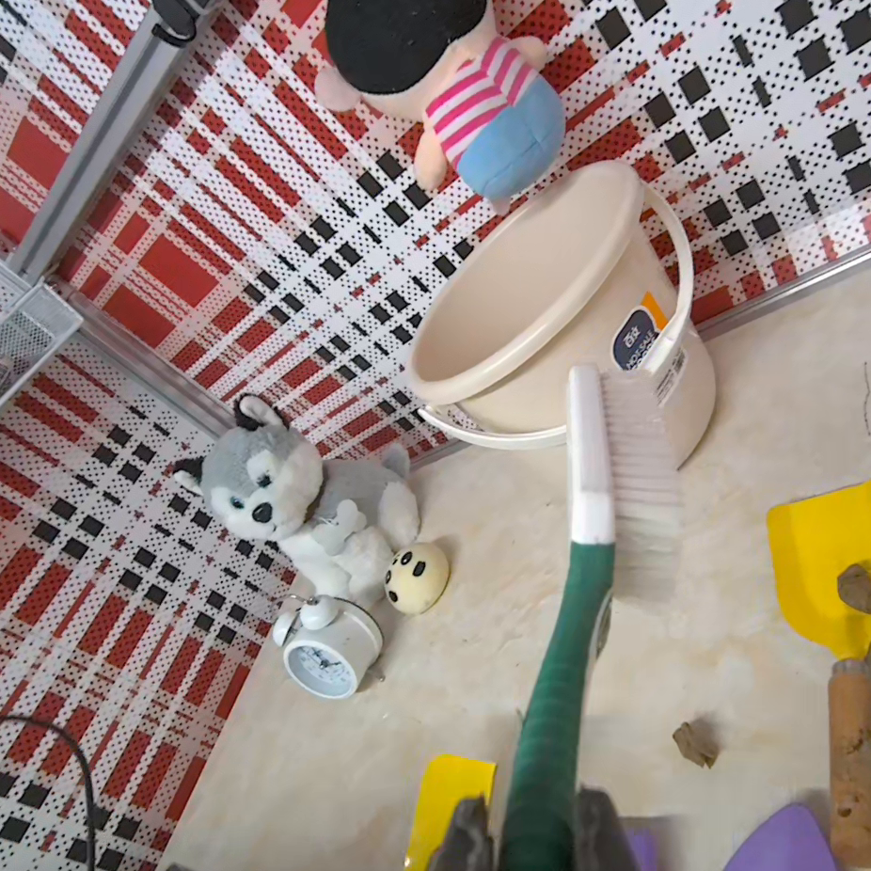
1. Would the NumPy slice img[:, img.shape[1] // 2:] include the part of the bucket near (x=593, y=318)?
Yes.
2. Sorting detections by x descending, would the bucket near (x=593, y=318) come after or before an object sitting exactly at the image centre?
Before.
